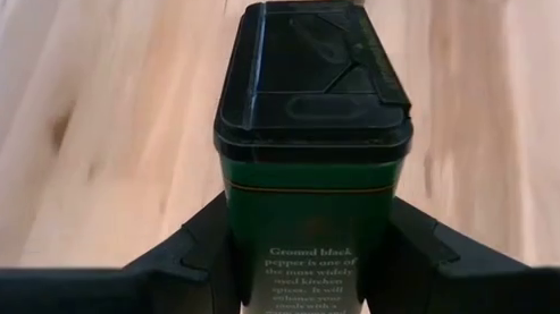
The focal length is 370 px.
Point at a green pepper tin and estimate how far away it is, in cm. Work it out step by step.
Pixel: (312, 128)
Opposite edges: (222, 167), (401, 167)
Size in pixels = 401 − 222 = 179 px
True size ≈ 2.9 cm
Distance = focal length × true size / size in pixels = 370 × 2.9 / 179 = 6.0 cm
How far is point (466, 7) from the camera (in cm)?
27.7
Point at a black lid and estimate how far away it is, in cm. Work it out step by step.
Pixel: (316, 103)
Opposite edges: (225, 82), (399, 82)
Size in pixels = 399 − 225 = 174 px
True size ≈ 3.1 cm
Distance = focal length × true size / size in pixels = 370 × 3.1 / 174 = 6.6 cm
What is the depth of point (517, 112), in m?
0.245
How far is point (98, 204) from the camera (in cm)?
24.7
